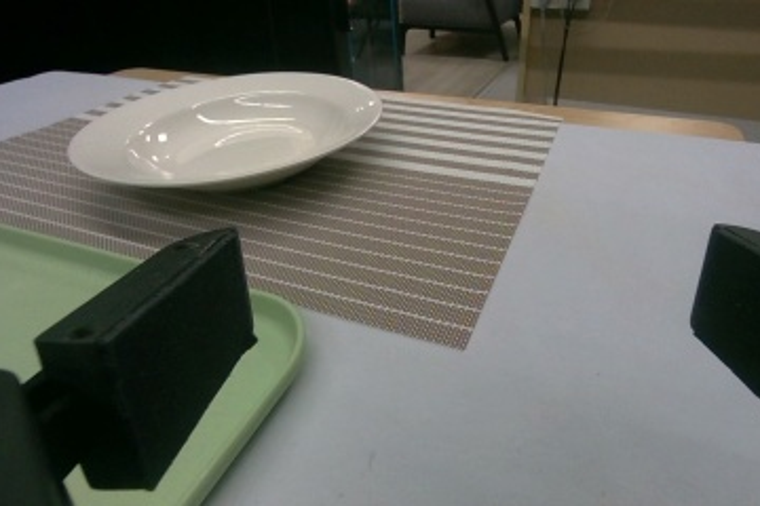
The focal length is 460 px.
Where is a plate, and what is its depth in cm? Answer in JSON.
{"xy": [224, 127], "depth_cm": 38.7}
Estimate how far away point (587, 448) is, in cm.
16.2
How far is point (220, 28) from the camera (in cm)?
118.2
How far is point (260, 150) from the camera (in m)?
0.355
